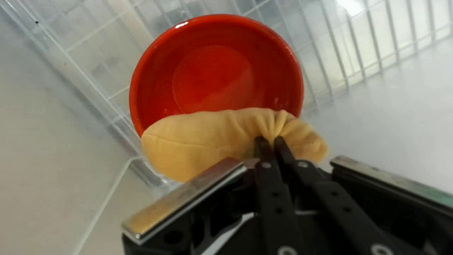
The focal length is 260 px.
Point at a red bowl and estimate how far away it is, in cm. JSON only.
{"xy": [219, 64], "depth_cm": 26.9}
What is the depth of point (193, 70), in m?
0.271
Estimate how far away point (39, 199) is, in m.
0.194
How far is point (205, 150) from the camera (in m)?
0.166
